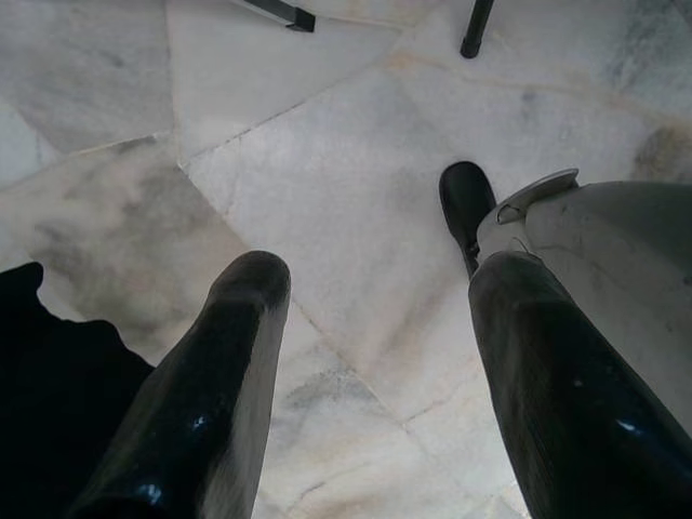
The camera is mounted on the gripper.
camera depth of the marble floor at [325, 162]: 23.4 inches.
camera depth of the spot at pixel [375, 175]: 23.3 inches.
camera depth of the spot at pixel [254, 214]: 24.4 inches.
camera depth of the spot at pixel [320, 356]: 25.6 inches.
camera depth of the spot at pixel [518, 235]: 11.1 inches.
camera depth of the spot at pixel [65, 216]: 25.7 inches.
